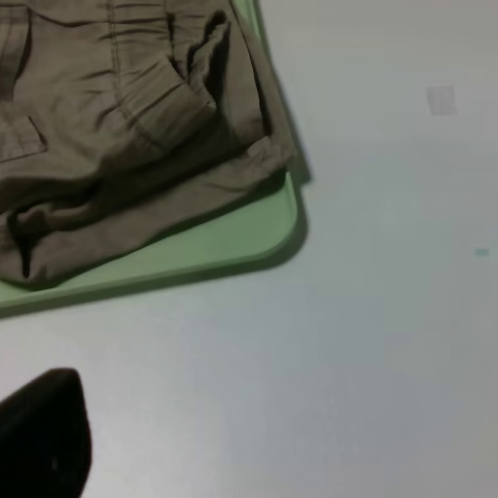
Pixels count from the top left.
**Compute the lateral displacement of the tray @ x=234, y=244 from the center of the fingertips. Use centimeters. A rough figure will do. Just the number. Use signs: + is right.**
-6

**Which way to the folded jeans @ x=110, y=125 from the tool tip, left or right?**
left

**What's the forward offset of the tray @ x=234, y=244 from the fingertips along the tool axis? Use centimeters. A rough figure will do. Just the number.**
28

